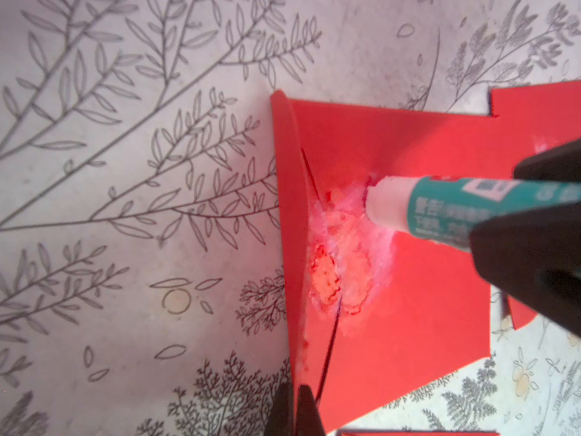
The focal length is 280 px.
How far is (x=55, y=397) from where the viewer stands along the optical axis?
69mm

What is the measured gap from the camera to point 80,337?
7.1 centimetres

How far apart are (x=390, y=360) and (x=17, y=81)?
0.439ft

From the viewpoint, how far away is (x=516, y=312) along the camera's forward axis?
0.138 meters

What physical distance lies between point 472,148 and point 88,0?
133 millimetres

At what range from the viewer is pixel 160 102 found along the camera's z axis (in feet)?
0.249

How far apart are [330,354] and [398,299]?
0.034m

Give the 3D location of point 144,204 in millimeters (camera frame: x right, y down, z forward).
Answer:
(-38, -3, 75)

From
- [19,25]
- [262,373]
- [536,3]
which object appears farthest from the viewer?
[536,3]

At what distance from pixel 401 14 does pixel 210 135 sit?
81 mm

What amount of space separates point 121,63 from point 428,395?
15.6 centimetres

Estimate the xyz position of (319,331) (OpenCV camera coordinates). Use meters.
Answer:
(0.010, 0.036, 0.092)

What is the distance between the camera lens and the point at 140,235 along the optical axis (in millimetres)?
75

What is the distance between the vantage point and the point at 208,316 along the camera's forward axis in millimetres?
81

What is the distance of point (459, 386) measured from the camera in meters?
0.126

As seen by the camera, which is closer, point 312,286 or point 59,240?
point 59,240

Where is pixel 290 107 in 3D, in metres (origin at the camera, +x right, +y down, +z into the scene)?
(0.000, -0.030, 0.084)

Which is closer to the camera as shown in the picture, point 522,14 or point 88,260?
point 88,260

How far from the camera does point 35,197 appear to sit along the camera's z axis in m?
0.067

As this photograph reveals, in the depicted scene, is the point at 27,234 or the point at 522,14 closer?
the point at 27,234

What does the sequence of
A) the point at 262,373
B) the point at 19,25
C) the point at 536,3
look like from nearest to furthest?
the point at 19,25
the point at 262,373
the point at 536,3

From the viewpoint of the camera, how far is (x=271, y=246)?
88 millimetres

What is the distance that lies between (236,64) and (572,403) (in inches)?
10.29
